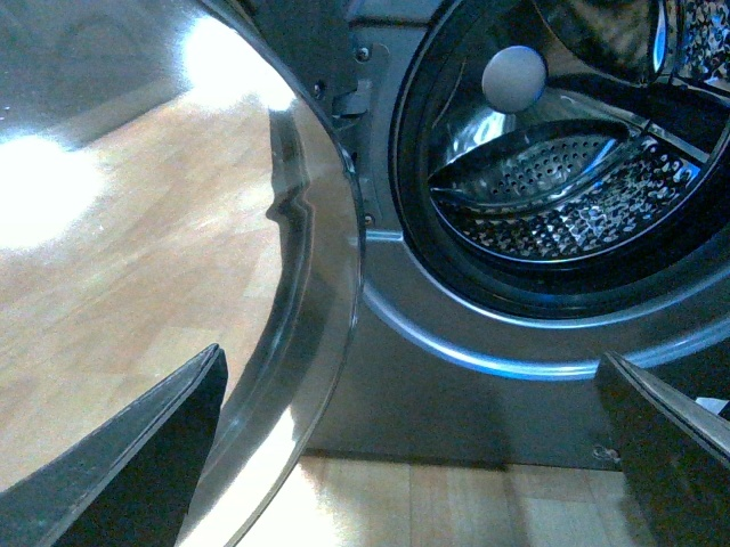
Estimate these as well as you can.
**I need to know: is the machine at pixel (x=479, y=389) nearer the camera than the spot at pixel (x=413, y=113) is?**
no

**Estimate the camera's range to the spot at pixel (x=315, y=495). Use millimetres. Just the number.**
613

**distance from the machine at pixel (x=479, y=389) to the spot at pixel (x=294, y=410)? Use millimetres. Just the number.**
340

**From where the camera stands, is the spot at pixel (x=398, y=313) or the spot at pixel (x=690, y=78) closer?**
spot at pixel (x=398, y=313)

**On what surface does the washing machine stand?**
On a wooden floor

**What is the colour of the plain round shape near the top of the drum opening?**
Light grey

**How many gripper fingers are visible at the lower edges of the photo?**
Two gripper fingers are visible.

